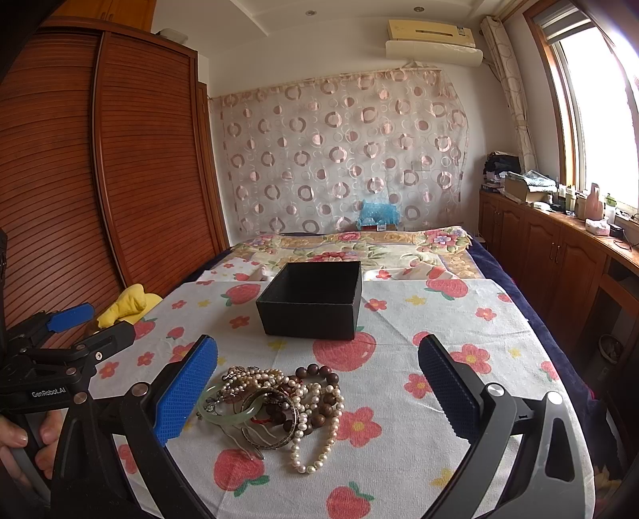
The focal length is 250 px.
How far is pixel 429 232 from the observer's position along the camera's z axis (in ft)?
4.554

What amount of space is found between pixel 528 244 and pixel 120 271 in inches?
87.07

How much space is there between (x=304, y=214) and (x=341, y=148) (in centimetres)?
70.1

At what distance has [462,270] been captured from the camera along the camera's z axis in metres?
0.990

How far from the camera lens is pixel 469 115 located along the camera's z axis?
1563mm

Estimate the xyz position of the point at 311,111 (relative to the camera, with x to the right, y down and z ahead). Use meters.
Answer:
(-0.063, -1.388, 1.846)

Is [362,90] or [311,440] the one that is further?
[362,90]

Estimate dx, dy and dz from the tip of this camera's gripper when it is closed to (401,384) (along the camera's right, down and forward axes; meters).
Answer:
(0.087, 0.087, 0.103)

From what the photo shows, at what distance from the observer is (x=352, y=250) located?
135.3 cm

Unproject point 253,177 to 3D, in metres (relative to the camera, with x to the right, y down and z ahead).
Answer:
(-0.619, -0.872, 2.188)

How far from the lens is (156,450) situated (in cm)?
3.8

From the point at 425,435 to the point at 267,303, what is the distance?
240mm

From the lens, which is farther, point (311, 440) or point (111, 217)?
point (111, 217)

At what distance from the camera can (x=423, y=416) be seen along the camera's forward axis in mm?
190

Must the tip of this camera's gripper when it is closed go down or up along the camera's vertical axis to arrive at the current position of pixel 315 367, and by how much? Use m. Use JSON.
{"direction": "down", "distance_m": 0.074}

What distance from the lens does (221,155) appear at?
6.978 ft

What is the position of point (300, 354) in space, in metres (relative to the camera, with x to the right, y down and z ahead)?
(-0.023, 0.108, 0.297)

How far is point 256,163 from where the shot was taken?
2121 millimetres

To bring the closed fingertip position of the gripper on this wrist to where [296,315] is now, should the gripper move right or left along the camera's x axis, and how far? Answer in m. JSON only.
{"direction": "left", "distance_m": 0.030}

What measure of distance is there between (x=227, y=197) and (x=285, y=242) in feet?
3.898

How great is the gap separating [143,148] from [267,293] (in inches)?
41.10

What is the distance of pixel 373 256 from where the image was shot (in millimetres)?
1245

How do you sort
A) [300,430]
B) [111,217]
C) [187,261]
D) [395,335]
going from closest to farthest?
[300,430] → [395,335] → [111,217] → [187,261]

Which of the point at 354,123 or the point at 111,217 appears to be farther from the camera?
the point at 354,123

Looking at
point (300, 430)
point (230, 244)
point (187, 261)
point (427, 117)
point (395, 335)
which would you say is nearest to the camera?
point (300, 430)

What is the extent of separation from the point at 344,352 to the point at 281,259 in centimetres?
108.9

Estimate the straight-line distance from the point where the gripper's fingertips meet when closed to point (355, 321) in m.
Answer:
0.199
